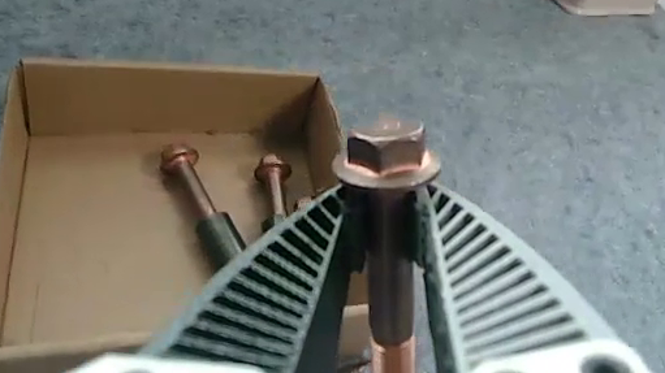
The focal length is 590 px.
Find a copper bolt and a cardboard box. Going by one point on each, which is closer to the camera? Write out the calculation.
Copper bolt: pixel (178, 159), depth ≈ 31.1 cm
Cardboard box: pixel (94, 260), depth ≈ 27.0 cm
Comparison: 27.0 < 31.1
Answer: cardboard box
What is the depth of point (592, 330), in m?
0.084
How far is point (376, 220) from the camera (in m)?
0.114
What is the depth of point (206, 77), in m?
0.317
